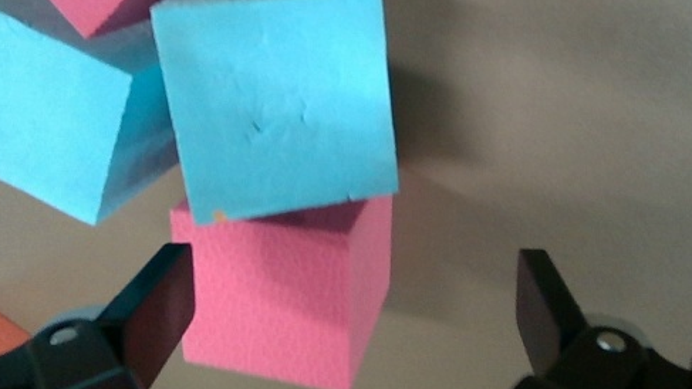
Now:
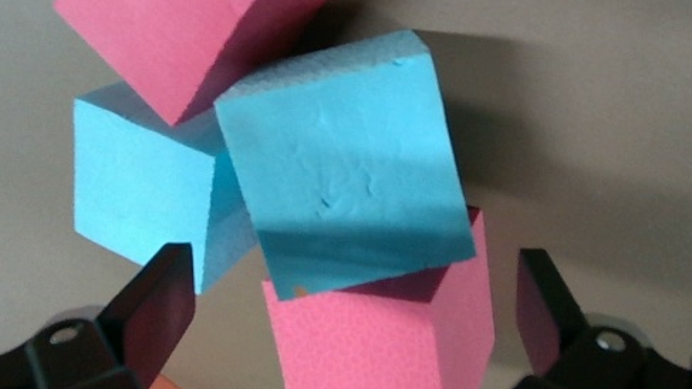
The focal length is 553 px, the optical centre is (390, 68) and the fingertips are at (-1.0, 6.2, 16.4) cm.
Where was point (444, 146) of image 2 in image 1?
[381, 82]
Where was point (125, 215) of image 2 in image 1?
[12, 134]
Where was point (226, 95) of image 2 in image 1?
[162, 4]
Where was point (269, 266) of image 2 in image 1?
[189, 188]
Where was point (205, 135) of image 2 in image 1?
[122, 53]
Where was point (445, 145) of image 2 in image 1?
[383, 81]
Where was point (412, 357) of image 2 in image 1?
[323, 287]
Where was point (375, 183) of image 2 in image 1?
[309, 111]
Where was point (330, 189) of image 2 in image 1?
[263, 113]
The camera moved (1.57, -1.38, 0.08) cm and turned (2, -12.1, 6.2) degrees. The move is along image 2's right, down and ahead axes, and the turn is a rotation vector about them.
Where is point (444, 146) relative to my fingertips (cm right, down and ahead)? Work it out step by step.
Match in image 1: (381, 82)
Lens distortion: small
Without the rotation = (381, 82) rotated by (-2, 12.1, -6.2) degrees = (502, 96)
Parallax in x = 502 - 444 = 58 px
Pixels from centre = 502 - 390 = 112 px
Depth = (focal length * move right - pixels from centre * move ahead) / parallax = (553 * 1.57 - 112 * 0.08) / 58 = (868.21 - 8.96) / 58 = 859.25 / 58 = 14.8 cm
Right of the camera = (x - centre x) * depth / focal length = (444 - 390) * 14.8 / 553 = 1.4 cm
Down from the camera = (y - centre y) * depth / focal length = (146 - 68) * 14.8 / 553 = 2.1 cm
From the fingertips = (right, down, depth) - fingertips = (1.4, 2.1, 14.8) - (-1.0, 6.2, 16.4) = (2.4, -4.1, -1.6) cm
Between the fingers? no
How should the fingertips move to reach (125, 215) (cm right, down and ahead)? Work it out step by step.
Match in image 1: (12, 134)
Lens distortion: small
Without the rotation = (12, 134) rotated by (-2, 12.1, -6.2) degrees = (171, 176)
Parallax in x = 171 - 125 = 46 px
Pixels from centre = 171 - 390 = -219 px
Depth = (focal length * move right - pixels from centre * move ahead) / parallax = (553 * 1.57 - (-219) * 0.08) / 46 = (868.21 - (-17.52)) / 46 = 885.73 / 46 = 19.3 cm
Right of the camera ~ -9.4 cm
Down from the camera ~ 5.2 cm
From the fingertips = (right, down, depth) - fingertips = (-9.4, 5.2, 19.3) - (-1.0, 6.2, 16.4) = (-8.4, -1.0, 2.9) cm
Between the fingers? no
